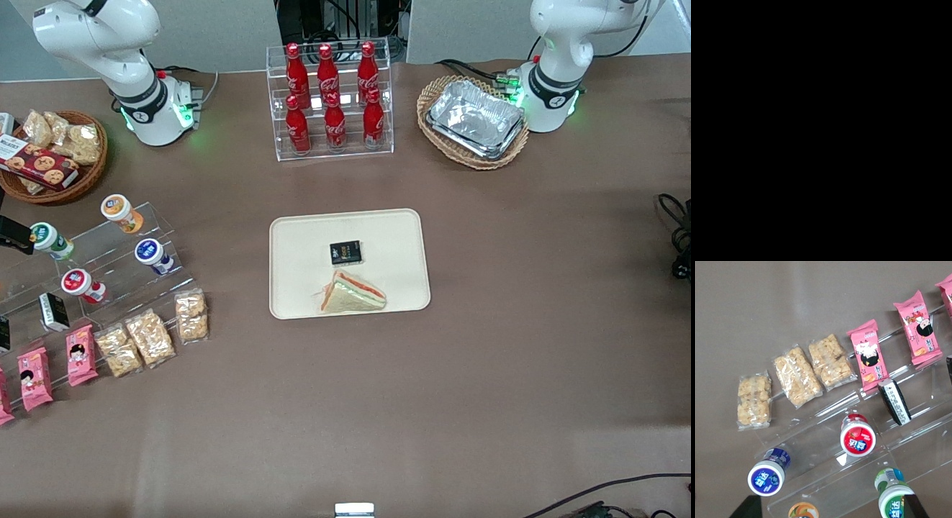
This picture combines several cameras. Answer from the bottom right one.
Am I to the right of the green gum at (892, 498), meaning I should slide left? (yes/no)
No

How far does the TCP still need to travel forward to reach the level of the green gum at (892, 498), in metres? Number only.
0.167

